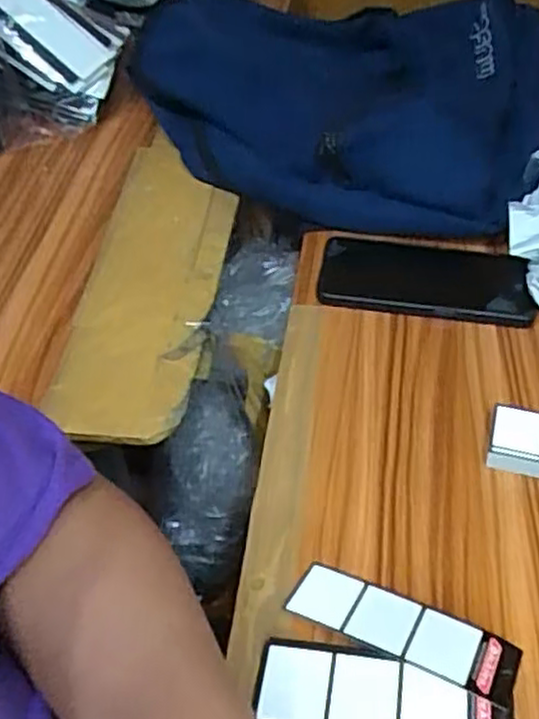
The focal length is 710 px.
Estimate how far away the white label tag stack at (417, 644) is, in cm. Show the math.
Endpoints: (299, 582), (516, 678)
True size ≈ 12.2 cm
Size in the image = √((516 - 299)² + (678 - 582)²) = 237 px
Distance from the camera = focal length · true size / size in the image = 710 · 12.2 / 237 = 36.5 cm
